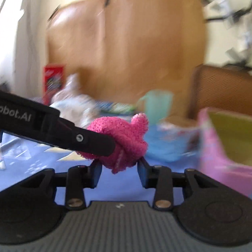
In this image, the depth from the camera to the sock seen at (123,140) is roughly 12cm.
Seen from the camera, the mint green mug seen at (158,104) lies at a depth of 46cm.
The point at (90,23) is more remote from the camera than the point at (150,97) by 9cm.
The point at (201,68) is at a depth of 44cm.
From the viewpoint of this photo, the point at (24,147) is 26cm away.
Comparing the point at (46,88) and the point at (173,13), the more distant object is the point at (46,88).
